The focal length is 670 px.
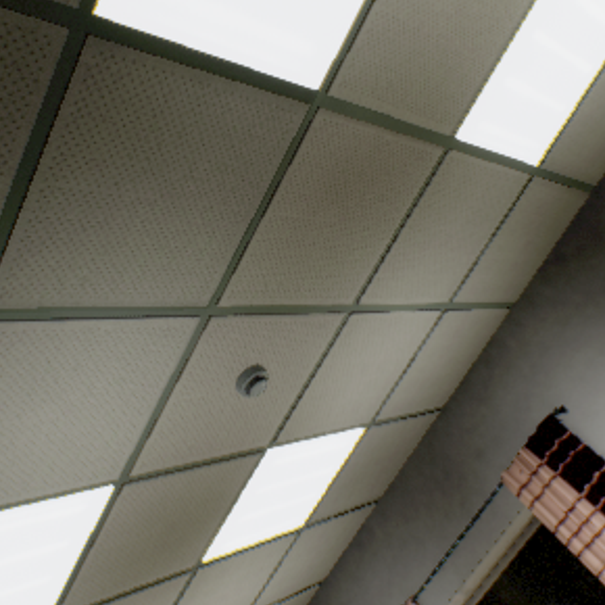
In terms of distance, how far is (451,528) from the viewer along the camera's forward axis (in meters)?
5.52

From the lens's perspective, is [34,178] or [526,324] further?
[526,324]

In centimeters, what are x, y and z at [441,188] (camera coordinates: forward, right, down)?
(341, 70, -60)

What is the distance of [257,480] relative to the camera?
13.7 ft

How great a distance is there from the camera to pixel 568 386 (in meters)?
4.90

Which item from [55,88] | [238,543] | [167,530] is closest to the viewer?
[55,88]

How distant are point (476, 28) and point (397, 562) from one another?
4.45 m

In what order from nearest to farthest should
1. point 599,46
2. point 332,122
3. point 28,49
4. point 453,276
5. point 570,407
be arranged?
point 28,49 < point 332,122 < point 599,46 < point 453,276 < point 570,407

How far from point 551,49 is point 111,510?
10.2ft

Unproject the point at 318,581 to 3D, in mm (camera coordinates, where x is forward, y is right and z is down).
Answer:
(6224, 104, 2339)

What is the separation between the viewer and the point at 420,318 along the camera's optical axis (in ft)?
13.8

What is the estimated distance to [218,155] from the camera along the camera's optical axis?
7.53ft

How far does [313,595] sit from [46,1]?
5.90m

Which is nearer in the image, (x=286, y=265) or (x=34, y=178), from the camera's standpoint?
(x=34, y=178)

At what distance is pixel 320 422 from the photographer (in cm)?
423

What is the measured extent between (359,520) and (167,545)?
235cm

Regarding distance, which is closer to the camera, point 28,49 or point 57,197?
point 28,49

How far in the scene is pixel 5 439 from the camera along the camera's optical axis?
2.54 meters

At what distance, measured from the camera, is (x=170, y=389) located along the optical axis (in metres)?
3.04

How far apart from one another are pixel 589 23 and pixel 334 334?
2.06 meters

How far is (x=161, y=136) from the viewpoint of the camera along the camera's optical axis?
6.84 feet

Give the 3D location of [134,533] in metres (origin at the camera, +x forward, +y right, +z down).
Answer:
(3.63, -0.89, 1.16)

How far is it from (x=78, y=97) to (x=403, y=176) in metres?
1.72
